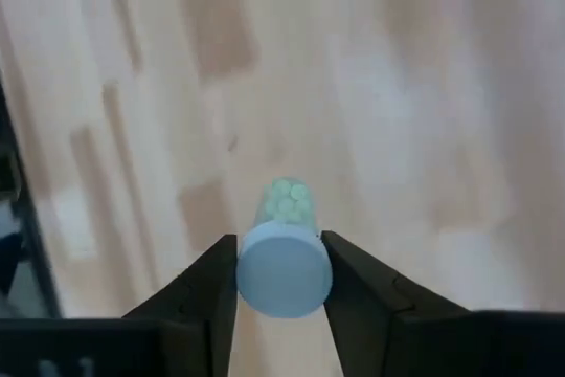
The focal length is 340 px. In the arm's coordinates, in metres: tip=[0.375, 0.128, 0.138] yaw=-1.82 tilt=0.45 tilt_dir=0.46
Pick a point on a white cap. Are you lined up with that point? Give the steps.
White cap: at (285, 274)
Going straight down, the gripper lands at: (275, 247)
Error right in the image ~ 0.007 m
Error up in the image ~ -0.002 m
Image right, in the arm's axes = (cos(yaw), sin(yaw)) = (cos(-1.82), sin(-1.82)) = (-0.247, -0.969)
Image up, in the arm's axes = (-sin(yaw), cos(yaw)) = (0.969, -0.247)
Move = error right * image right + error up * image up = 0.007 * (-0.247, -0.969) + (-0.002) * (0.969, -0.247) = (-0.004, -0.006) m
New position = tip + move = (0.375, 0.128) + (-0.004, -0.006) = (0.371, 0.122) m
Length of the move = sqrt((-0.004)**2 + (-0.006)**2) = 0.007 m
Lined up (within 0.02 m)? 0.007 < 0.02, so yes
